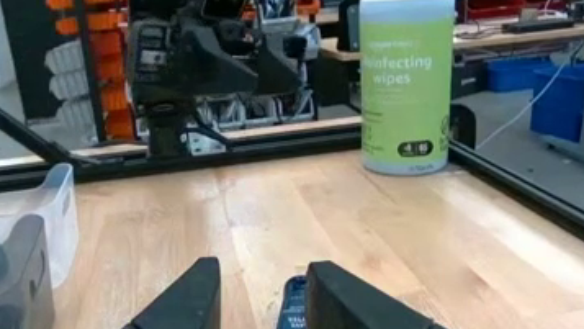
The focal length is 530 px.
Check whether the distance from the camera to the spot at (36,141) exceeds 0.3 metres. yes
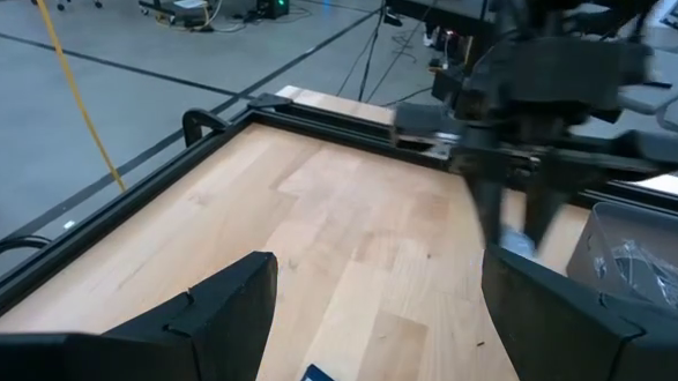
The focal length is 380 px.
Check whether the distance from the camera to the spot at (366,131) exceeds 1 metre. no
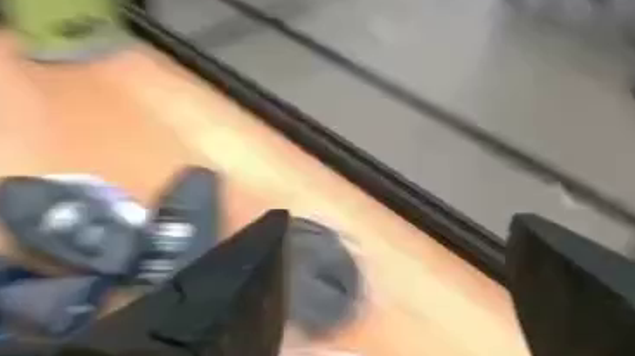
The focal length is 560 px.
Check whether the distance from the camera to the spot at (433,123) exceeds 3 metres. no
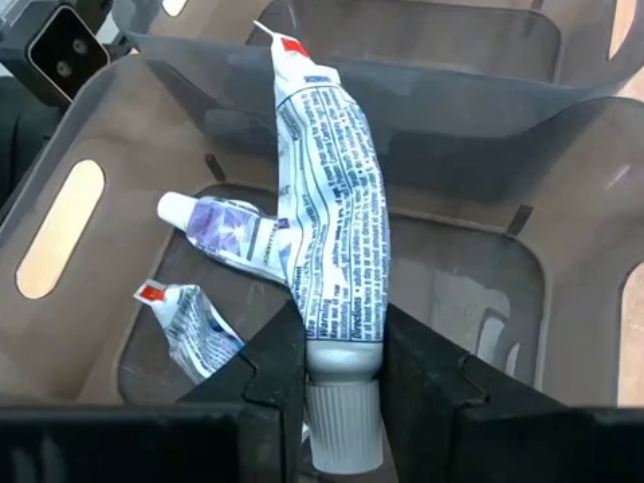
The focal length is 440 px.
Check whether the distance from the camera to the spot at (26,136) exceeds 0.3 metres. yes
